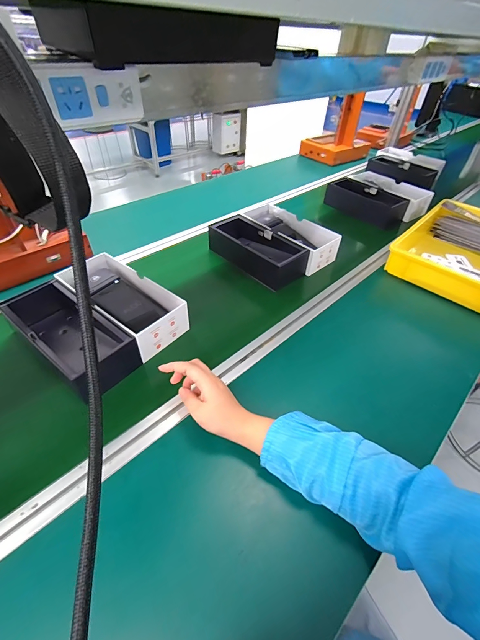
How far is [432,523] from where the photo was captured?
275mm

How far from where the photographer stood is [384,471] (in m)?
0.339

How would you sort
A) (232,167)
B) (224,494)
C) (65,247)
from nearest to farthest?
(224,494), (65,247), (232,167)

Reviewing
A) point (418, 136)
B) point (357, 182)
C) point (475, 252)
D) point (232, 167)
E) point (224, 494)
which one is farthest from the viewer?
point (232, 167)

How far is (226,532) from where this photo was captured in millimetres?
380

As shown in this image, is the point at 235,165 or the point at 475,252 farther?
the point at 235,165

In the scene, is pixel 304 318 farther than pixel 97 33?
Yes

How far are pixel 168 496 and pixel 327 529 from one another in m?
0.204

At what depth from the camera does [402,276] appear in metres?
0.738

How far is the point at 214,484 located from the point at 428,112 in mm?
2183

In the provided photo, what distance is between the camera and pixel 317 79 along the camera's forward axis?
4.160 feet

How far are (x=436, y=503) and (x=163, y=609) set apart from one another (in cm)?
30.4

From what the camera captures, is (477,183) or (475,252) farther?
(477,183)

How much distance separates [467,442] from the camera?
45.62 inches

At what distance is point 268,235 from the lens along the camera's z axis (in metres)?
0.783

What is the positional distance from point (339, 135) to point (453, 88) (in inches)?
52.89

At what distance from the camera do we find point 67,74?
0.295 metres

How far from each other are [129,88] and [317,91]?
132.0 cm

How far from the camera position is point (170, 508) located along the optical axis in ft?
1.263

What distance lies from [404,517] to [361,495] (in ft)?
0.168

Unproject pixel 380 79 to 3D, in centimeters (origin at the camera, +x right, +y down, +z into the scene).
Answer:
(68.6, -117.2, 146.6)

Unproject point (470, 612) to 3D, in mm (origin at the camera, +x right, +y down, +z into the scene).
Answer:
(186, 236, 243)

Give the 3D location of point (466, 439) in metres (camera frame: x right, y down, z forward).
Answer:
(0.877, 0.462, 1.165)
